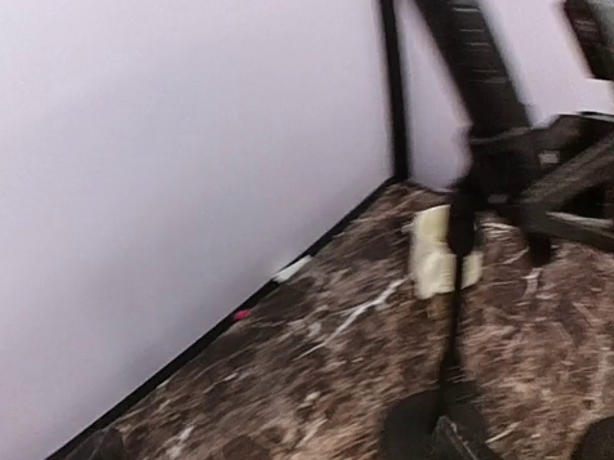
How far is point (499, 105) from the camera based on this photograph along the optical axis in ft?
0.58

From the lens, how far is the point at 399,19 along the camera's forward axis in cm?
72.5

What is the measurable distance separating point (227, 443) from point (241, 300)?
0.813ft

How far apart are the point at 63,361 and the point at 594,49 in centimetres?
57.9

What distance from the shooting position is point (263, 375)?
0.54m

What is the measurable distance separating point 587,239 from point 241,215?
48.9 cm

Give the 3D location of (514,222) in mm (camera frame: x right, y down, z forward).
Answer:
(101, -3, 200)

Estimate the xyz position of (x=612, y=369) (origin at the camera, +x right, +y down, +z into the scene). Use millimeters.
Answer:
(381, 172, 442)

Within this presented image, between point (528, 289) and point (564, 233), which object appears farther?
point (528, 289)

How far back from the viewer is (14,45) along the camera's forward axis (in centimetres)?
32.5

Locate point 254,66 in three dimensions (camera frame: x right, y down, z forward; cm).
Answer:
(-6.7, -21.7, 55.7)

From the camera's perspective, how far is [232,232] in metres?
0.61

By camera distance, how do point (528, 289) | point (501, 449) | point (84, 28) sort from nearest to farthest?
point (84, 28) < point (501, 449) < point (528, 289)

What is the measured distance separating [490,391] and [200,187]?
0.43 metres

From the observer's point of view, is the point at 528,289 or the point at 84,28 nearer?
the point at 84,28

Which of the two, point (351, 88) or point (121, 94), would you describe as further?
point (351, 88)

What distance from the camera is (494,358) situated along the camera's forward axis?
0.50 m

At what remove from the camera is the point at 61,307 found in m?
0.44

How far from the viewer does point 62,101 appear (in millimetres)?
381

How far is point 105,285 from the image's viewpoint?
1.579ft

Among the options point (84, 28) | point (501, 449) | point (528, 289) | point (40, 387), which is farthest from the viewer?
point (528, 289)

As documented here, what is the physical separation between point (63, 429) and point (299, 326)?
353mm

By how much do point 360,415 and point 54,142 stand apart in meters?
0.44
